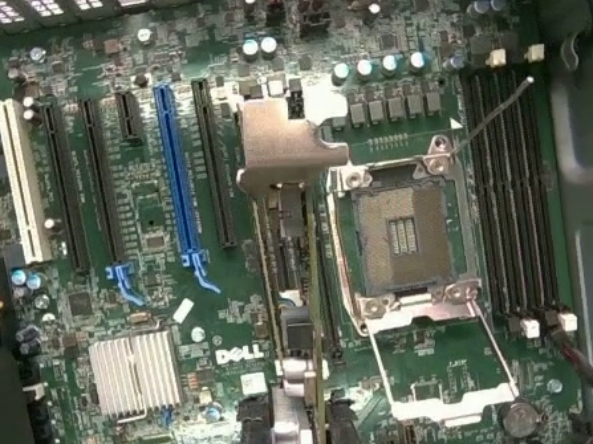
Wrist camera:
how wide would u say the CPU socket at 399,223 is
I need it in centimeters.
Around 7.8 centimeters, I'd say.
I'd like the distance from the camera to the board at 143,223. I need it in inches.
The board at 143,223 sits about 11.3 inches away.
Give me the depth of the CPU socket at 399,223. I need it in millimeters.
286 millimeters or so.
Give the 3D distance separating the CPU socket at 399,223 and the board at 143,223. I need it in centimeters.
Roughly 14.0 centimeters.
